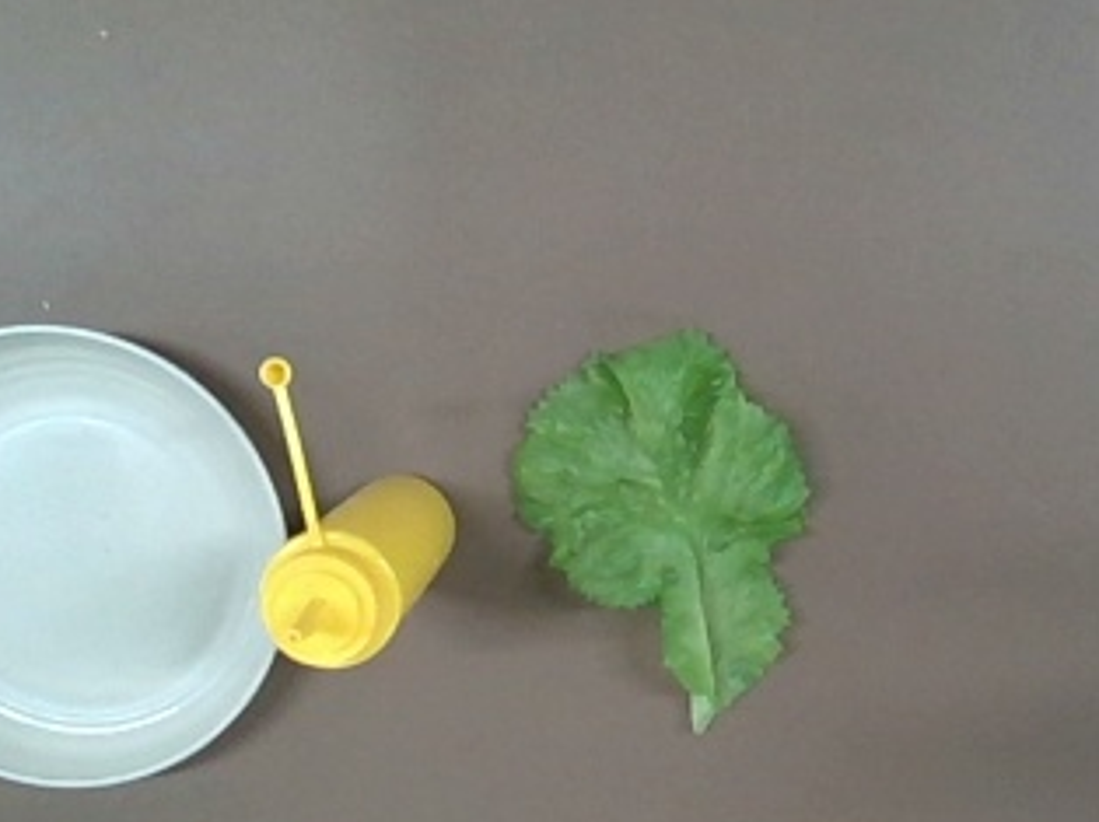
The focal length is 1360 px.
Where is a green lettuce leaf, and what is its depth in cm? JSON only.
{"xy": [656, 480], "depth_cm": 56.6}
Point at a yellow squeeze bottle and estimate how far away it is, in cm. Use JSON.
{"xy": [344, 582], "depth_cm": 43.7}
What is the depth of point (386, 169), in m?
0.562
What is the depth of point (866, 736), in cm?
60.2
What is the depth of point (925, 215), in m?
0.566
